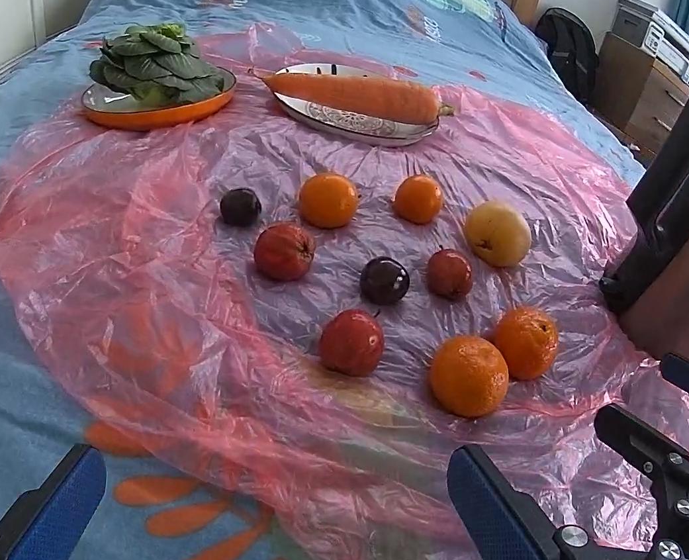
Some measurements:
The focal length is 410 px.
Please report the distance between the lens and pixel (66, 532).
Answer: Depth: 65 millimeters.
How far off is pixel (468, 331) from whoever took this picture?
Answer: Around 250 millimeters.
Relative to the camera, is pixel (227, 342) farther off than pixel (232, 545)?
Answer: Yep.
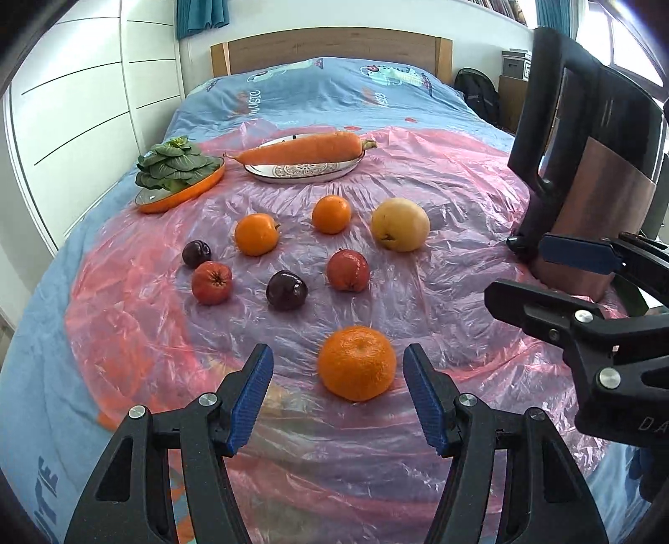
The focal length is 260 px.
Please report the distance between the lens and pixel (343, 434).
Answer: Depth: 123 millimeters.
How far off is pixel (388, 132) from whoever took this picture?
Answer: Around 449 millimeters.
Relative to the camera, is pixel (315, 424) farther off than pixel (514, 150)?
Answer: Nope.
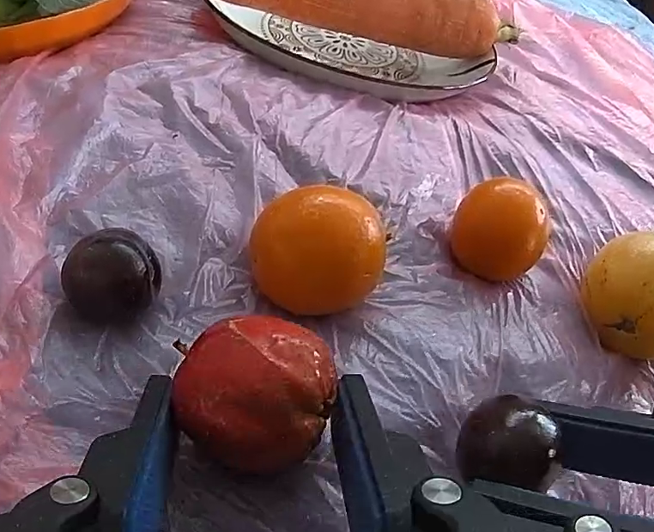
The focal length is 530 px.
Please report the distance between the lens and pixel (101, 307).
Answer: Depth: 129 millimeters.
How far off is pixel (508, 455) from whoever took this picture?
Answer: Around 114 millimeters.
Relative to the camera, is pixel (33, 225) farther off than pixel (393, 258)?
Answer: Nope.
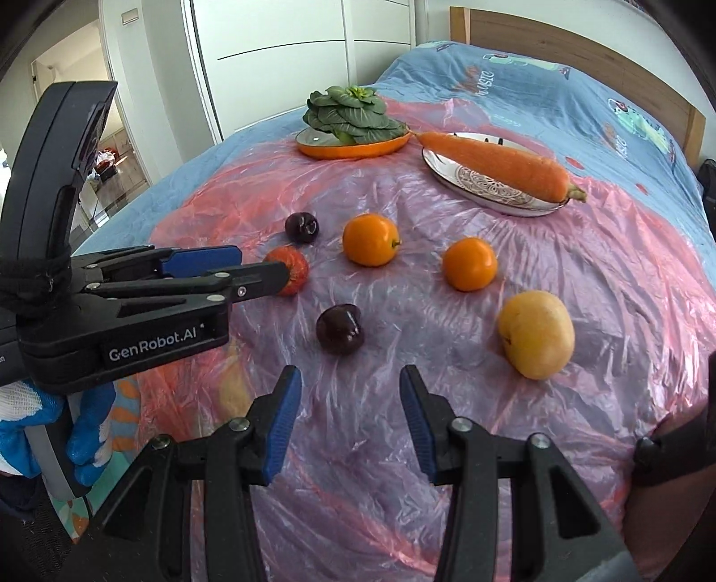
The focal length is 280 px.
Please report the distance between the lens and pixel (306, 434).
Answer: Depth: 131 millimeters.
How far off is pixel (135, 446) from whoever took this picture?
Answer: Around 123 millimeters.
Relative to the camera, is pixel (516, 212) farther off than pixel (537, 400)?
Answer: Yep.
